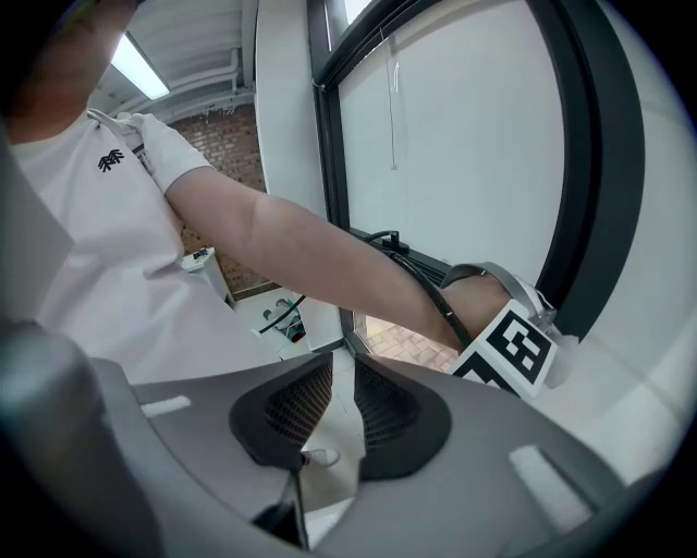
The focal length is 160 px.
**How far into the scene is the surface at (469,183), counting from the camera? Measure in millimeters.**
About 252 millimeters.

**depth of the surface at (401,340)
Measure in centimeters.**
About 126.0 centimeters.

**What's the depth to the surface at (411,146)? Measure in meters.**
About 0.329 meters.

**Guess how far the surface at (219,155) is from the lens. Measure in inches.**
About 44.8 inches.

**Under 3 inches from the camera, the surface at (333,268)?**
No.

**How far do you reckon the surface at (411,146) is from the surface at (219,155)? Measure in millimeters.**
About 1824 millimeters.

